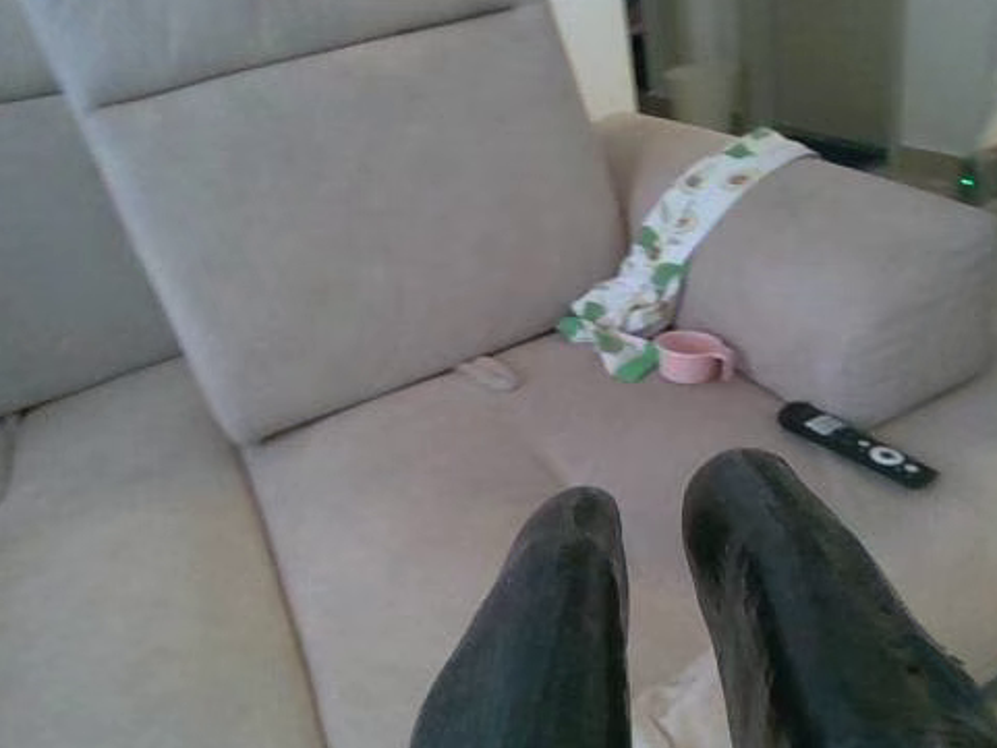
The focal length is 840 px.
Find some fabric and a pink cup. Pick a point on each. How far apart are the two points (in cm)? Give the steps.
Fabric: at (117, 746), depth ≈ 67.8 cm
Pink cup: at (693, 355), depth ≈ 96.1 cm
Gap across the image ≈ 61.2 cm
Depth gap = 96.1 − 67.8 = 28.3 cm
Distance = √(gap across the image² + depth gap²) = √(61.2² + 28.3²) = 67.4 cm
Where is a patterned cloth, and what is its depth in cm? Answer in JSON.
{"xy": [624, 311], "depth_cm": 107.9}
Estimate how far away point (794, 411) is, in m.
0.889
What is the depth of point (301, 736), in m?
0.681
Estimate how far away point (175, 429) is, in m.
1.114
